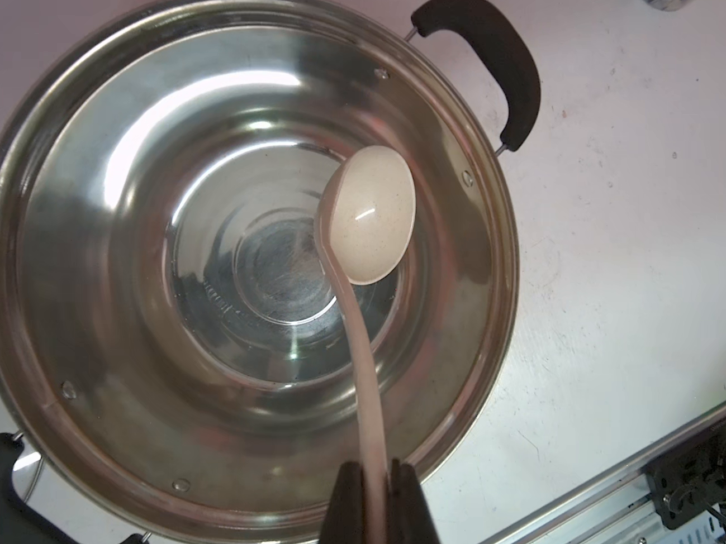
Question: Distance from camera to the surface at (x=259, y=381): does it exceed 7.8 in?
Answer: yep

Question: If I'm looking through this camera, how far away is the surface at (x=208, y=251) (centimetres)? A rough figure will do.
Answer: Looks like 29 cm.

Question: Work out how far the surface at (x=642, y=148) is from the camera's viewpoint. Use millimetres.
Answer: Maybe 348 mm.

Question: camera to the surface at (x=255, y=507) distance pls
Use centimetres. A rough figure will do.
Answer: 21 cm.

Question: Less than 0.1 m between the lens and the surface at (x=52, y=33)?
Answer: nope

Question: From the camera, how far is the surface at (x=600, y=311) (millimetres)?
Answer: About 350 mm from the camera.

